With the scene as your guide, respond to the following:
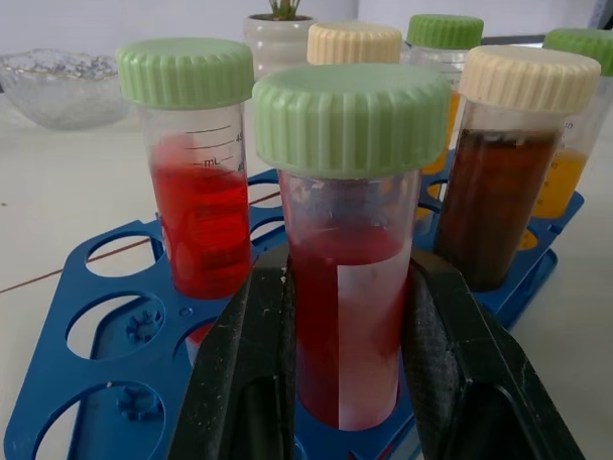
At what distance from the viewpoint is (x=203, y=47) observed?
0.111m

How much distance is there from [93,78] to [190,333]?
14.87 inches

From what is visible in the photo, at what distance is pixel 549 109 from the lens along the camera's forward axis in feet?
0.349

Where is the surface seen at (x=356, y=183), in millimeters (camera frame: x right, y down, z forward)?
(8, -8, 67)

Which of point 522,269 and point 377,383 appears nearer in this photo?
point 377,383

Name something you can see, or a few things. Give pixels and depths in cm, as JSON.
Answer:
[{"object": "green cap", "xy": [351, 125], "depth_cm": 5.9}]

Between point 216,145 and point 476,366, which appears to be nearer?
point 476,366

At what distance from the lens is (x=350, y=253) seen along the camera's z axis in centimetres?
7.3

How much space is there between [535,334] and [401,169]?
153 mm

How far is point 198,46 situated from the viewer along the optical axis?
11.2cm

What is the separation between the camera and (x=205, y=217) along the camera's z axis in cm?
12.8

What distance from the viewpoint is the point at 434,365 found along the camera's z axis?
0.068 metres

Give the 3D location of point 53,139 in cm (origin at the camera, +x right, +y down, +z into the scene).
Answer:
(-23.9, -8.5, 37.2)

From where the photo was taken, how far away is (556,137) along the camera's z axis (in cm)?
11.7

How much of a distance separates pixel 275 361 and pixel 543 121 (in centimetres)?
10.2

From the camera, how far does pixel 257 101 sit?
0.217 feet

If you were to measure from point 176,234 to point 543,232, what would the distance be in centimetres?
15.8

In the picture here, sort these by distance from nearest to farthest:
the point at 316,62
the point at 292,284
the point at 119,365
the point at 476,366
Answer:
the point at 476,366 < the point at 292,284 < the point at 119,365 < the point at 316,62
